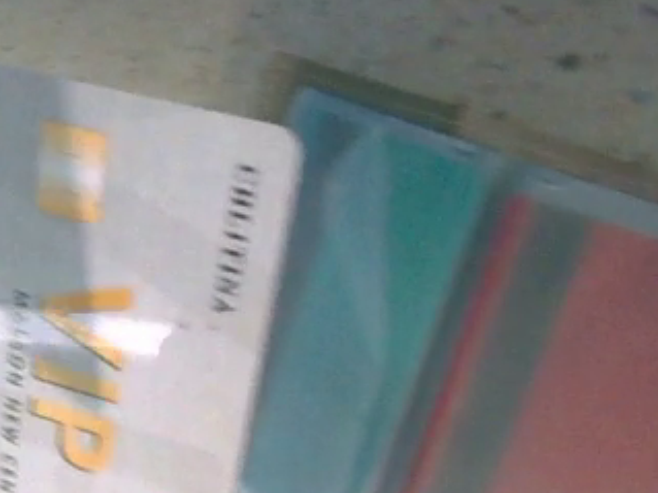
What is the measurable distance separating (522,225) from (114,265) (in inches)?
2.87

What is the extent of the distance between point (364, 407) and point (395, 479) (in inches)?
0.62

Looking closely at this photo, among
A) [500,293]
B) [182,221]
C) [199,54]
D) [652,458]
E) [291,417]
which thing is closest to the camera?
[182,221]

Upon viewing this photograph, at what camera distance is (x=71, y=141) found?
9.8cm

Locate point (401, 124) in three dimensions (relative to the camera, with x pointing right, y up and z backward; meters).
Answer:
(0.014, 0.024, -0.166)

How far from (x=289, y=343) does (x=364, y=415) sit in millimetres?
28

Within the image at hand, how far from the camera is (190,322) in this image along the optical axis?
0.097 metres

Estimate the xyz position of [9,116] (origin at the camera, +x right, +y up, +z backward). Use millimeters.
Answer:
(-40, 16, -100)

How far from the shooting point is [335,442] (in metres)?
0.166

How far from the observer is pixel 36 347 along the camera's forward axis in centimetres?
10.4

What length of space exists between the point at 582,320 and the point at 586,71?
0.150 feet

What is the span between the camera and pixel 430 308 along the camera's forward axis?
0.152 meters

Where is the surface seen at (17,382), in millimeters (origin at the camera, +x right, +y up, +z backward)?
(-42, -18, -105)

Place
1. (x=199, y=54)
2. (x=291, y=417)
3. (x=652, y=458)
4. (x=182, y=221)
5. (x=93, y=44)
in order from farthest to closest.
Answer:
(x=93, y=44) > (x=199, y=54) > (x=291, y=417) > (x=652, y=458) > (x=182, y=221)

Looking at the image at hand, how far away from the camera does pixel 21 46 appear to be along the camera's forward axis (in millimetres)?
314

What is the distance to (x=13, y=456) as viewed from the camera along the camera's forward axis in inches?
4.19

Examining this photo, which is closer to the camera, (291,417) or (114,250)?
(114,250)

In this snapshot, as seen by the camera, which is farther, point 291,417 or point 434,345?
point 291,417

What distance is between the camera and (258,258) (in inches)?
3.69

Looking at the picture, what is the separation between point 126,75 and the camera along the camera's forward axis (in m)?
0.257

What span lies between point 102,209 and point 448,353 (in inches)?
2.90
